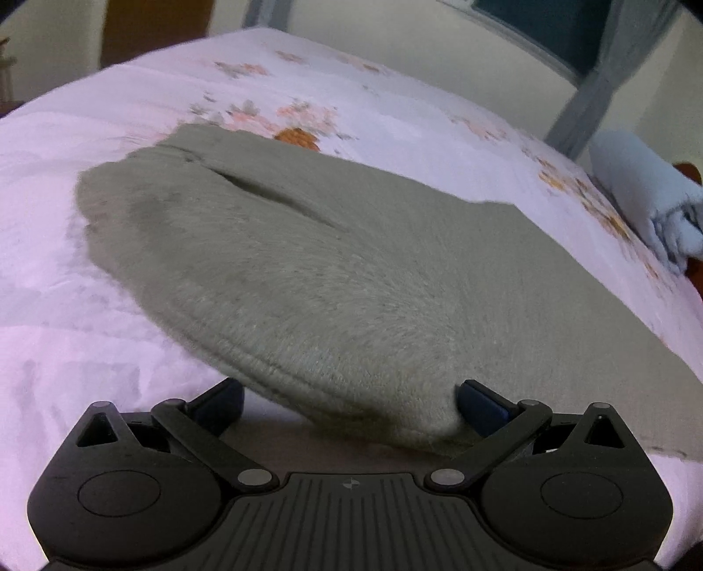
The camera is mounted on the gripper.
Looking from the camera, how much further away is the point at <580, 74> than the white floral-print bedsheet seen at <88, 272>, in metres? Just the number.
1.012
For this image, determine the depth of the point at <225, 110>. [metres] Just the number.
0.319
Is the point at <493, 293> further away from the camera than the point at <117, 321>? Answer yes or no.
Yes
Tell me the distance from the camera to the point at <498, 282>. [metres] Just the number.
0.228
